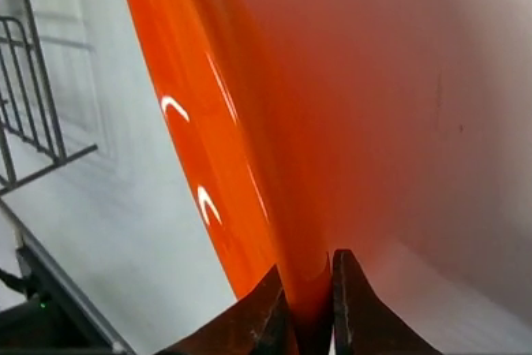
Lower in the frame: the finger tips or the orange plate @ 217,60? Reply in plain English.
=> In the frame, the finger tips appear lower than the orange plate @ 217,60.
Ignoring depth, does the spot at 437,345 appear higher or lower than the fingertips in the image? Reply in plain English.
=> The spot at 437,345 is lower in the image.
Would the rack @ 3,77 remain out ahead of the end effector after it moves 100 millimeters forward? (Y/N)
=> Y
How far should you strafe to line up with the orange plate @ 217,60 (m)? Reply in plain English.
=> The sideways correction needed to align the end effector with the orange plate @ 217,60 is 0.018 meters to the left.
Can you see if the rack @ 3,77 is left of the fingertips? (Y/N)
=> Y
